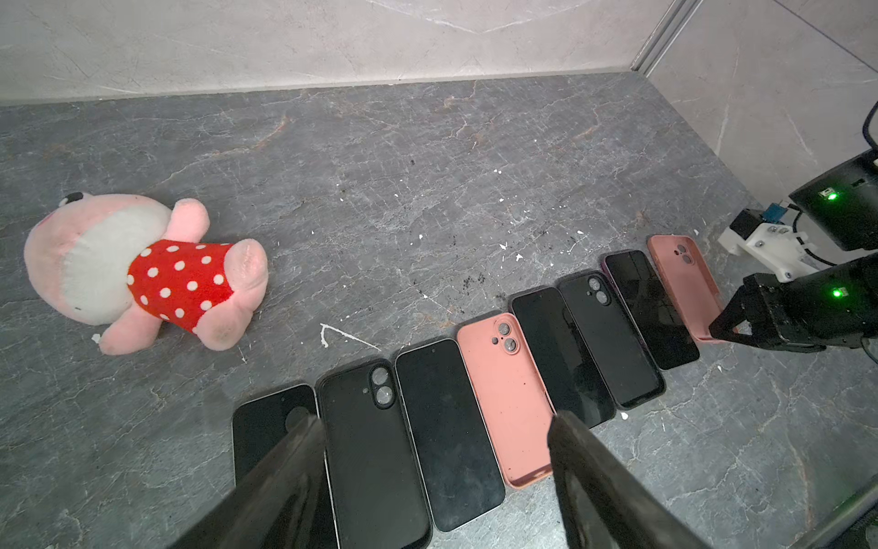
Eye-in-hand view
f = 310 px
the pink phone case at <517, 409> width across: 73 millimetres
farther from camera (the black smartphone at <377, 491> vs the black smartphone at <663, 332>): the black smartphone at <663, 332>
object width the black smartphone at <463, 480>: 70 millimetres
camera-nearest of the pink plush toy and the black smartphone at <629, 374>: the pink plush toy
